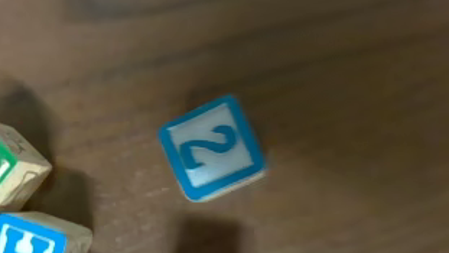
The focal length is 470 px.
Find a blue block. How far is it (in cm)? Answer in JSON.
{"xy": [208, 139], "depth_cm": 16.4}
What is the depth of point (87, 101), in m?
0.207
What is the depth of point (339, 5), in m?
0.185
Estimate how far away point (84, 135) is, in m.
0.207
